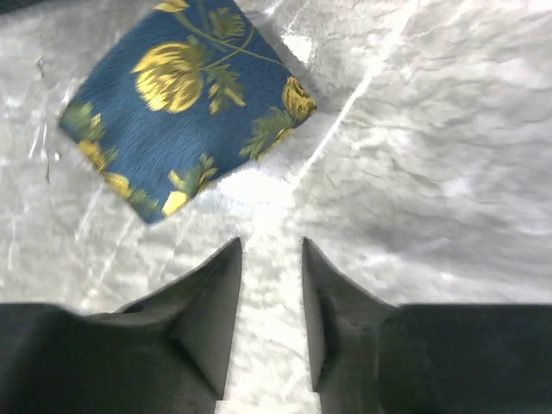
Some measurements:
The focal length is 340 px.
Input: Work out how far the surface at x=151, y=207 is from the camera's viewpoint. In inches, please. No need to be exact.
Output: 6 inches.
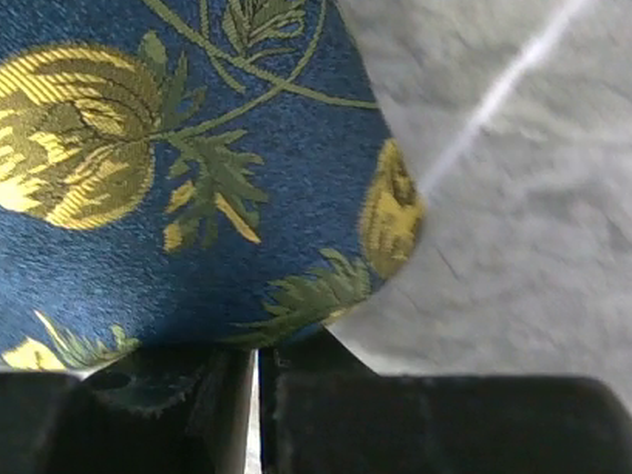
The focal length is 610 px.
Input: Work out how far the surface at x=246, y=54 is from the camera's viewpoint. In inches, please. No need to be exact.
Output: 3 inches.
